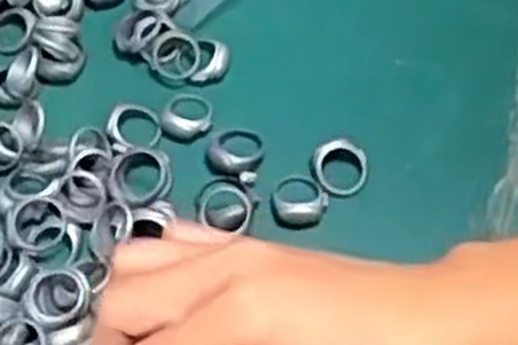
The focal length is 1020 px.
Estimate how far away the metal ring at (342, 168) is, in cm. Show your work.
Edges: (338, 138), (338, 199)
Physical span: about 2.5 cm
Span in pixels = 199 - 138 = 61 px
Distance from the camera = focal length * physical span / span in pixels = 1020 * 2.5 / 61 = 41.8 cm
